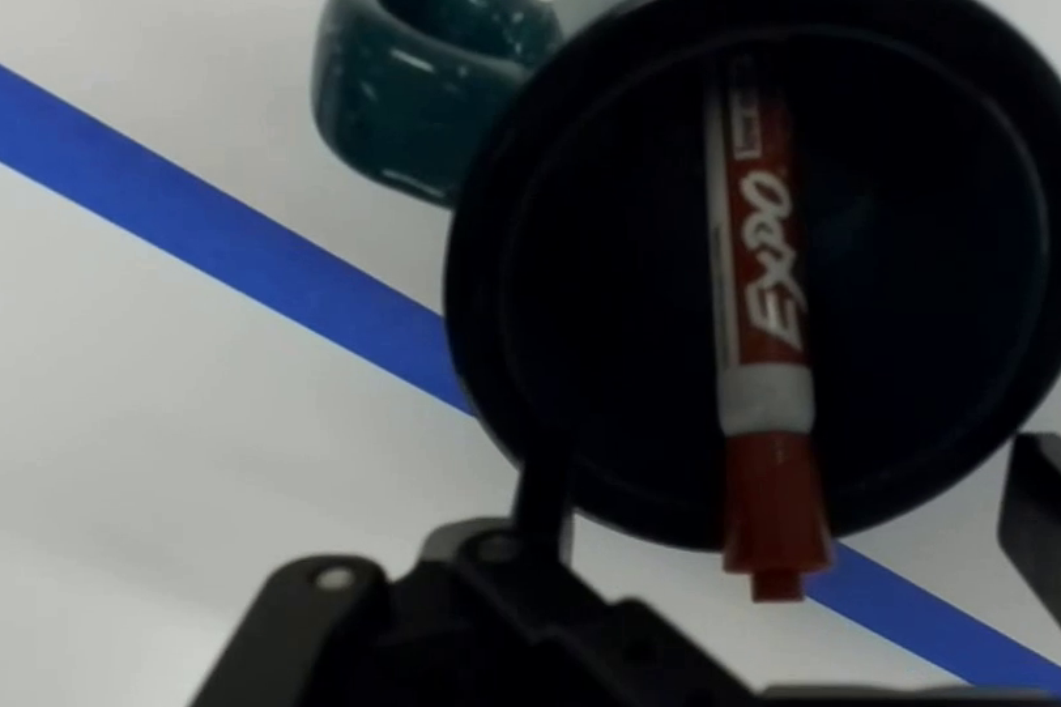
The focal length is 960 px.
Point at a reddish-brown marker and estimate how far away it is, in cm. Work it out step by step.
Pixel: (778, 546)
Opposite edges: (755, 56), (779, 600)
Span in pixels = √((779 - 755)² + (600 - 56)²) = 545 px
Physical span ≈ 9.5 cm
Depth = focal length · physical span / span in pixels = 960 · 9.5 / 545 = 16.7 cm
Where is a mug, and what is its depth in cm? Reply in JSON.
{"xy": [505, 102], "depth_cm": 14.1}
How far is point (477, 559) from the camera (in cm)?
11.7
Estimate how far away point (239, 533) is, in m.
0.29
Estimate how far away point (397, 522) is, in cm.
28.9
